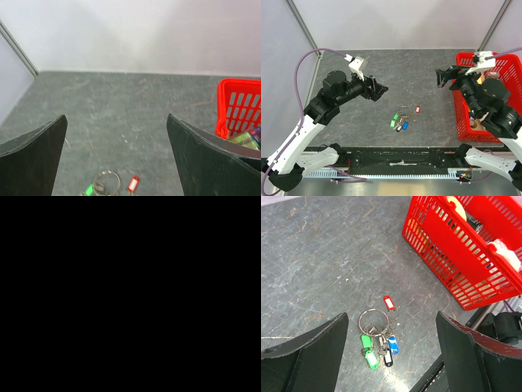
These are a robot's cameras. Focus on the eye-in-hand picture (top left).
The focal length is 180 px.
What lateral offset do the fingertips have to make up to be aligned with the red key near (x=133, y=183)? In cm, please.
right 4.7

How far does the camera sit from the red key near (x=133, y=183)? In cm, please. Leave out the unit.
52.3

